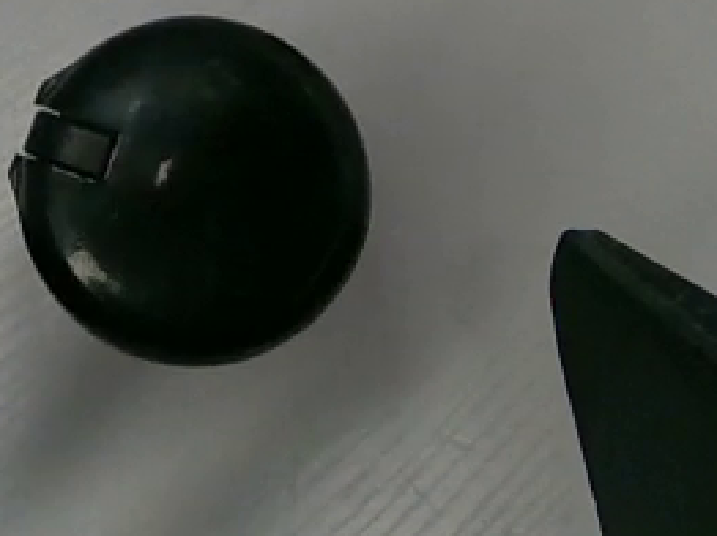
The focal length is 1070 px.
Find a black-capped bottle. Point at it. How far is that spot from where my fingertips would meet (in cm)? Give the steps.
Where the fingertips would meet: pixel (242, 251), depth: about 14.9 cm
Black-capped bottle: pixel (190, 184), depth: about 12.0 cm
Forward = object depth - fingertip depth = 12.0 - 14.9 = -2.9 cm
Right of the fingertips: about -0.5 cm
Down from the fingertips: about -1.1 cm
Straight-line distance = sqrt(forward^2 + right^2 + down^2) = sqrt((-2.9)^2 + (-0.5)^2 + (-1.1)^2) = 3.1 cm
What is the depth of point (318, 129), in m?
0.122
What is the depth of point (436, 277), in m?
0.226
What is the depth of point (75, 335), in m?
0.219
